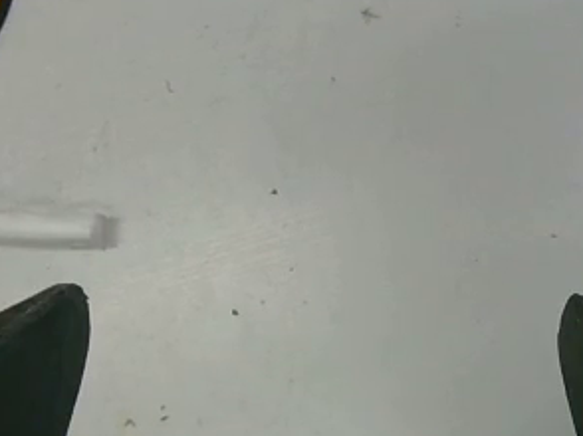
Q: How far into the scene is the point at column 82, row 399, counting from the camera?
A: about 52.2 centimeters
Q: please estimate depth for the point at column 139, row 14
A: about 54.9 centimeters
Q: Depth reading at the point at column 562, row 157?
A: about 49.8 centimeters
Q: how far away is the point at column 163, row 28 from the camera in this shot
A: about 54.5 centimeters
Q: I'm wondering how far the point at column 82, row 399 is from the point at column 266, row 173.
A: about 19.2 centimeters
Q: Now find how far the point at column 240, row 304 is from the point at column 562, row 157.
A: about 23.0 centimeters
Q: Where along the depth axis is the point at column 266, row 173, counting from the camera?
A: about 52.3 centimeters
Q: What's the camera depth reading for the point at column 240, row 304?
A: about 51.5 centimeters
